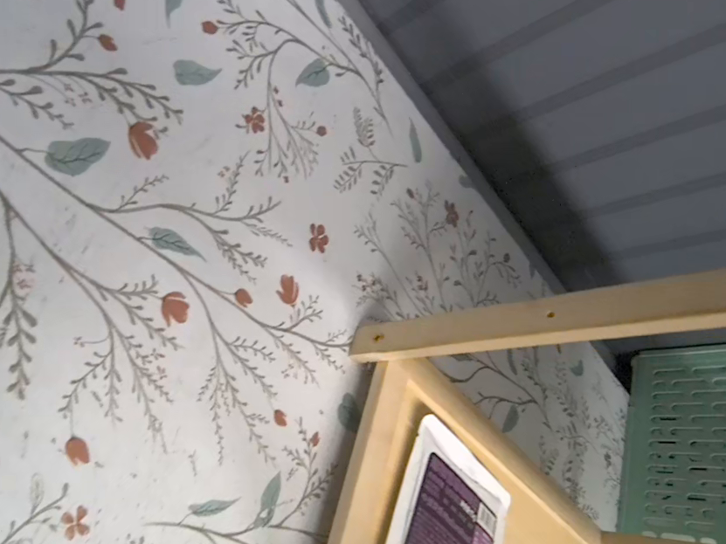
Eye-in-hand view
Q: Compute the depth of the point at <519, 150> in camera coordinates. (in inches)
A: ~20.7 in.
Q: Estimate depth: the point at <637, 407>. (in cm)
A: ~65.0 cm.
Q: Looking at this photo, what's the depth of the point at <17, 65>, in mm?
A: ~220 mm.
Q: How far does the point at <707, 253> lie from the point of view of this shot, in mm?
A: ~562 mm.
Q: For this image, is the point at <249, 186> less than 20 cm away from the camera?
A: Nope.
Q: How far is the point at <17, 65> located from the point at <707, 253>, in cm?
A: ~54.0 cm.
